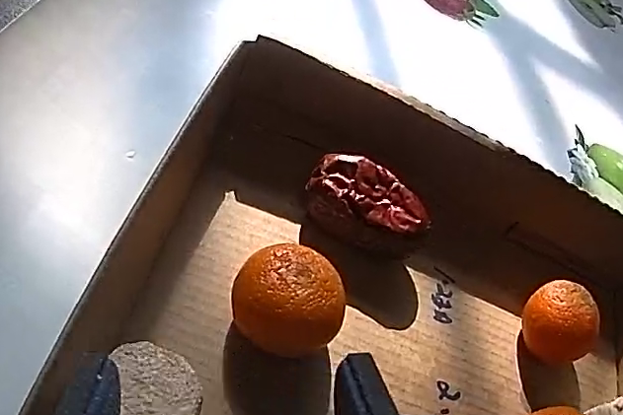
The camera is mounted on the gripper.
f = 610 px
Is the wrinkled red date at (359, 202) found to the left or right of the round beige puck at (162, 398) in this wrist-cam image?

right

is the wrinkled red date at (359, 202) less than 7 cm across
Return a boolean.

true

To get the round beige puck at (162, 398) to the wrinkled red date at (359, 202), which way does it have to go in the frame: down or up?

up

